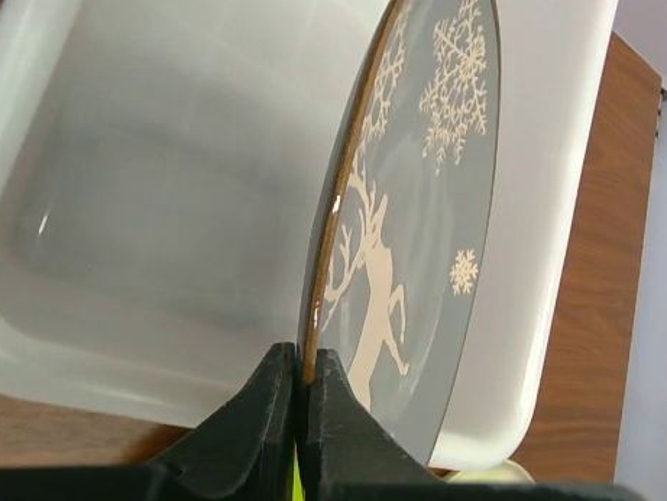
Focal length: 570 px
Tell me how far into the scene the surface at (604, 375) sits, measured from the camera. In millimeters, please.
about 629 mm
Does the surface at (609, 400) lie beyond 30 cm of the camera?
yes
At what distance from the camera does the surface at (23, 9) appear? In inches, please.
about 6.6 in
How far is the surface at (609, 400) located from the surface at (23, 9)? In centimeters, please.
about 66.9 cm
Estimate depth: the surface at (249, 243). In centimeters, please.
about 35.2 cm
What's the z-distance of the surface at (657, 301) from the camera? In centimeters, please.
about 72.2 cm
